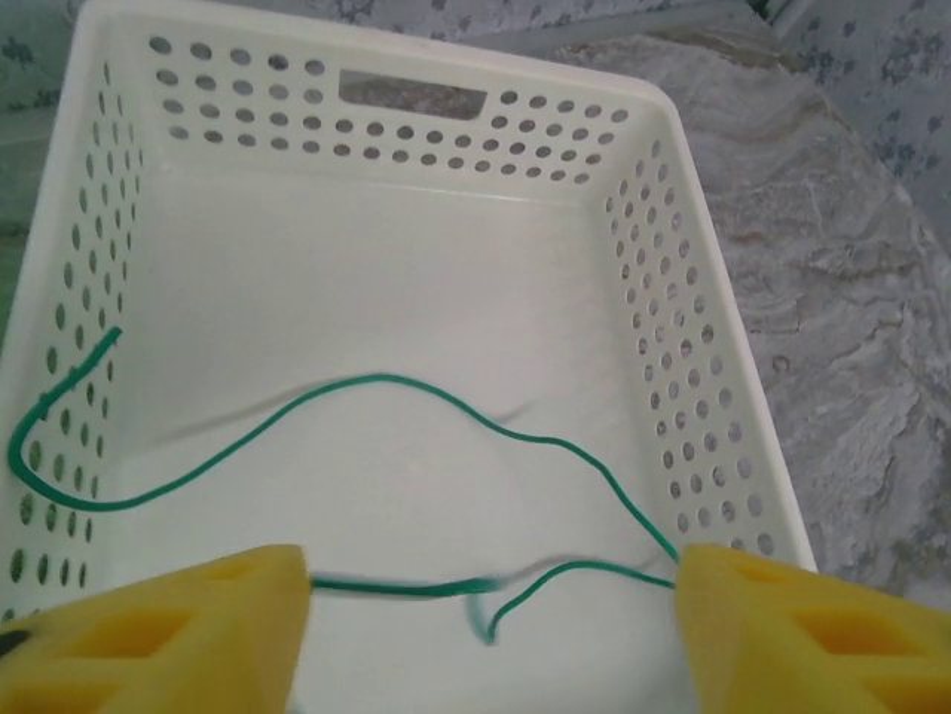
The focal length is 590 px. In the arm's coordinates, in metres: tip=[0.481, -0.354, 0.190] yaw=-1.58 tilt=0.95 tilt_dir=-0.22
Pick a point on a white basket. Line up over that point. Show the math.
White basket: at (507, 244)
Going straight down, the gripper lands at: (376, 624)
Offset right in the picture ≈ 0.053 m
Offset up in the picture ≈ 0.190 m
Picture right, in the arm's axes = (cos(yaw), sin(yaw)) = (cos(-1.58), sin(-1.58)) = (-0.009, -1.000)
Picture up, in the arm's axes = (-sin(yaw), cos(yaw)) = (1.000, -0.009)
Move = offset right × picture right + offset up × picture up = 0.053 × (-0.009, -1.000) + 0.190 × (1.000, -0.009) = (0.190, -0.055) m
Target = tip + move = (0.481, -0.354) + (0.190, -0.055) = (0.671, -0.409) m
Length of the move = √(0.190² + (-0.055)²) = 0.198 m
Lined up before moving (within 0.02 m)? 0.198 ≥ 0.02, so no
